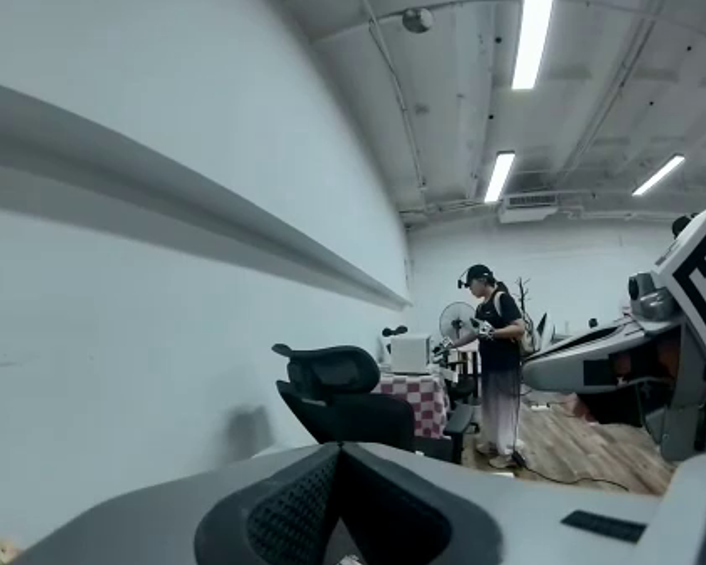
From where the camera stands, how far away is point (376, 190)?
9.067 feet

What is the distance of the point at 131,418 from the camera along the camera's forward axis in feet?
1.338

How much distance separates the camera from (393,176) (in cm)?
344.2

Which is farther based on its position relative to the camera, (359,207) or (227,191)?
(359,207)

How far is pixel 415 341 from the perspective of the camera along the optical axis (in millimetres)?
1696

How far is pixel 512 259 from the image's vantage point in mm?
4222

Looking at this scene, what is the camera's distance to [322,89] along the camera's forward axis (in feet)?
5.160

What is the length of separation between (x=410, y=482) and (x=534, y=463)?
2212mm

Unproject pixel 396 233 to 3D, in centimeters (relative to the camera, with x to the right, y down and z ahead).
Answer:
(63.3, -71.3, 369.4)

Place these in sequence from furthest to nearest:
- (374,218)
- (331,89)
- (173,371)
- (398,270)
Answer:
(398,270) → (374,218) → (331,89) → (173,371)

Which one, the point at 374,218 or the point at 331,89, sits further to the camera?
the point at 374,218

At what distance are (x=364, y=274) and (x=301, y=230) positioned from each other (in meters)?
0.926

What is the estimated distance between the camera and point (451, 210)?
444.7cm

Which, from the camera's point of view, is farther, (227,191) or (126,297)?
(227,191)

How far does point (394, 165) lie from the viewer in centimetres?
319.5

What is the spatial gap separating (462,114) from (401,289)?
2296mm

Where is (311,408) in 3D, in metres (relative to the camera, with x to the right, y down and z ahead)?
(-0.123, 0.373, 0.686)

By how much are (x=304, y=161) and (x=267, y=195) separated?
1.400 ft

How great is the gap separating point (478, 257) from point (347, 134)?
3.459 m

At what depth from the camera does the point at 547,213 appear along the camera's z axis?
3955 millimetres

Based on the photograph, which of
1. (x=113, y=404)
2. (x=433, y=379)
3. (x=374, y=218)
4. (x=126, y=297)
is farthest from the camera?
(x=374, y=218)

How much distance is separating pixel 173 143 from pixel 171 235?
9.94 inches

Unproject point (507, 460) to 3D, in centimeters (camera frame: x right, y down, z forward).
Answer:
(119.6, 129.2, 147.1)
